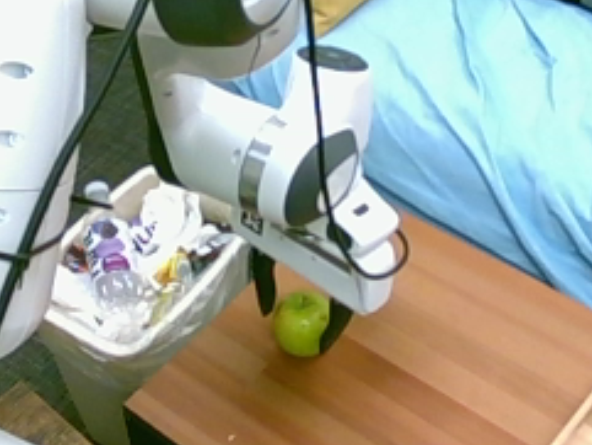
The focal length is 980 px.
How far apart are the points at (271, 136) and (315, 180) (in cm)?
5.5
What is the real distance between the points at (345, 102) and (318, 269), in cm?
21.4
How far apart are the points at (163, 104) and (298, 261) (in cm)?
30.3
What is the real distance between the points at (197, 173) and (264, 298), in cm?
29.3
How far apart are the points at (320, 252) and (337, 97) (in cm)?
19.7
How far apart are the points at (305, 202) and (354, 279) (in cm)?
17.5
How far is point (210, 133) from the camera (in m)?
0.851
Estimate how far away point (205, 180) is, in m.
0.861
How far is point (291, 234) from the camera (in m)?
1.022
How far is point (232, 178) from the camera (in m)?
0.848
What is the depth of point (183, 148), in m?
0.849
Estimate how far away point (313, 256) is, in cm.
101.3
